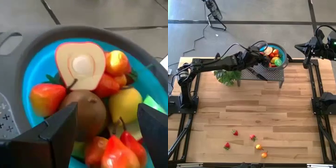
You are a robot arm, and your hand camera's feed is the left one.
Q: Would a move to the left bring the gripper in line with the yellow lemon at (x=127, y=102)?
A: No.
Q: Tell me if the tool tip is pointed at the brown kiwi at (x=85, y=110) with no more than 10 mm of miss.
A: No.
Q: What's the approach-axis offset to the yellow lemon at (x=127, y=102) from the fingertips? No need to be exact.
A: Estimated 0.06 m.
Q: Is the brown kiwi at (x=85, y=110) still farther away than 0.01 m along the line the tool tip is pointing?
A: Yes.
